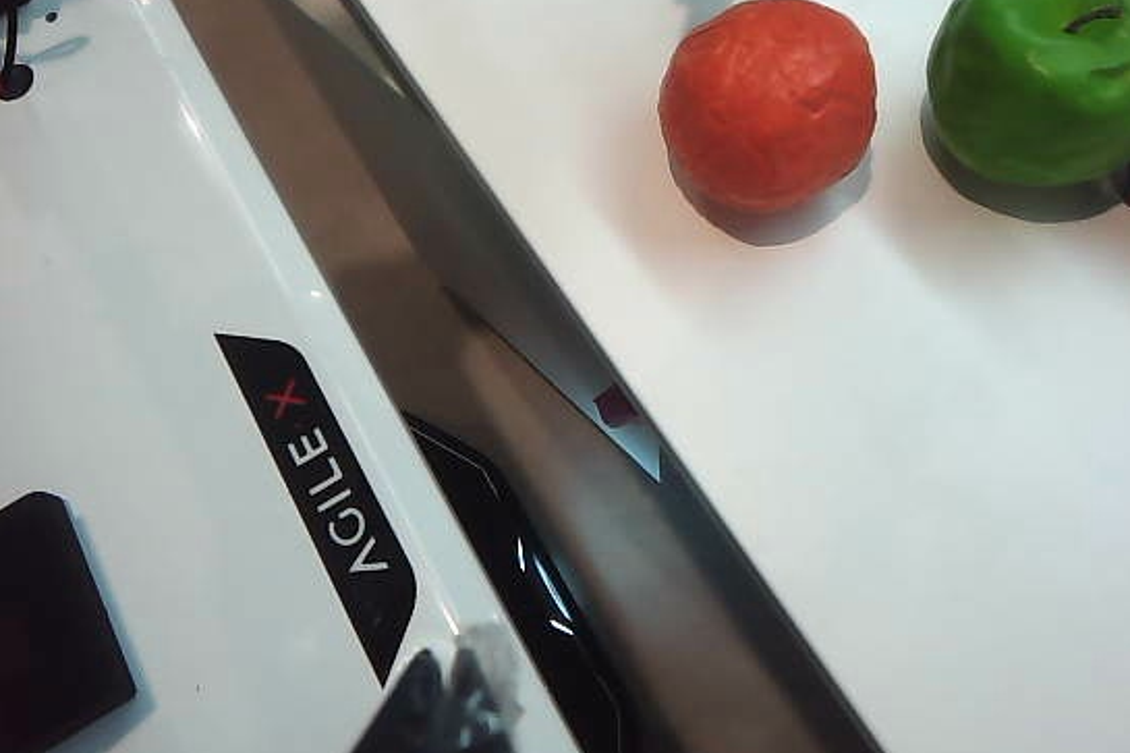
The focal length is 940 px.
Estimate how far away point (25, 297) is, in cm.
39.2
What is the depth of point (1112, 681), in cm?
29.3
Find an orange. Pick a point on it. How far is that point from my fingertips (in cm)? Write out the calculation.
Where the fingertips would meet: pixel (450, 666), depth ~ 9.6 cm
Orange: pixel (770, 102), depth ~ 29.6 cm
Ahead = object depth - fingertip depth = 29.6 - 9.6 = 20.0 cm
Right of the fingertips ~ 8.2 cm
Down from the fingertips ~ -9.9 cm
Total distance = sqrt(ahead**2 + right**2 + down**2) = sqrt(20.0**2 + 8.2**2 + (-9.9)**2) = 23.8 cm
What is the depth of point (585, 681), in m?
0.962
